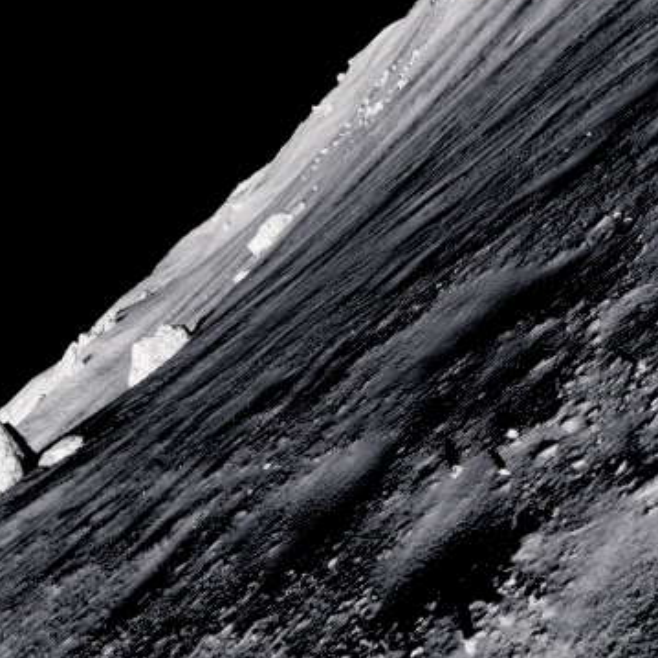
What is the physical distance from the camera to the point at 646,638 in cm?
164

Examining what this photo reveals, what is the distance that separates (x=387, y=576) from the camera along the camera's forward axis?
8.64 feet

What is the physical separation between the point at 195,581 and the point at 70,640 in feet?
5.66

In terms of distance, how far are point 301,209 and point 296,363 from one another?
2664 inches

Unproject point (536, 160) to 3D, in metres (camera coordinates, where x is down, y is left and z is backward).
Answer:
(-2.22, -2.68, -7.43)

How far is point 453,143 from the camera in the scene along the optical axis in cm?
1793

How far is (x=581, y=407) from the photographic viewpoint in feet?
8.36

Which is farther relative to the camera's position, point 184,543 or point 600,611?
point 184,543

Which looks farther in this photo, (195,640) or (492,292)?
(492,292)

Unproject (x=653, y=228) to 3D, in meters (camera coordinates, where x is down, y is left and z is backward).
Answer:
(-0.60, -1.85, -3.36)

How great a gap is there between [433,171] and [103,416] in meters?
15.1

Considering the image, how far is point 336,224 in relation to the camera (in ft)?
91.9

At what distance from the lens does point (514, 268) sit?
452 cm

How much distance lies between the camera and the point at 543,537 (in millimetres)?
2155

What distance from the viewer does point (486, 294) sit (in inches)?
177

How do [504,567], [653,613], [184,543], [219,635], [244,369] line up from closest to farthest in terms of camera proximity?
[653,613], [504,567], [219,635], [184,543], [244,369]

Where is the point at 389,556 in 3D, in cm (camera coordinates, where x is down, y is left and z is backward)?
(95, -26, -274)

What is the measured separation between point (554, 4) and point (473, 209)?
114 feet

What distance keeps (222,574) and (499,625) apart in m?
2.32

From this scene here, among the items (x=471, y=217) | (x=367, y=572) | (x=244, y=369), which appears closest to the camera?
(x=367, y=572)

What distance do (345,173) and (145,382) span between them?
43928mm

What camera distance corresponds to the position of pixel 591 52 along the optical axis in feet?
41.5

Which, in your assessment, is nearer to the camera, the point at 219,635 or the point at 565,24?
the point at 219,635
